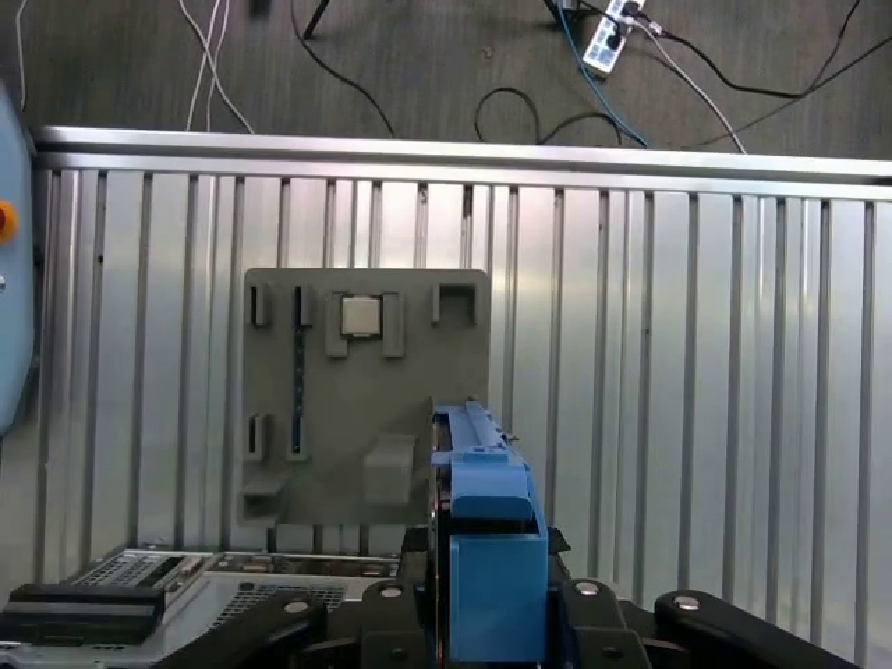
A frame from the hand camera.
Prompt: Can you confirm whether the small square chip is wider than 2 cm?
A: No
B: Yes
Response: B

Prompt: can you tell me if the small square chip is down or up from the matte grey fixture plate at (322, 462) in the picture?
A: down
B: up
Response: B

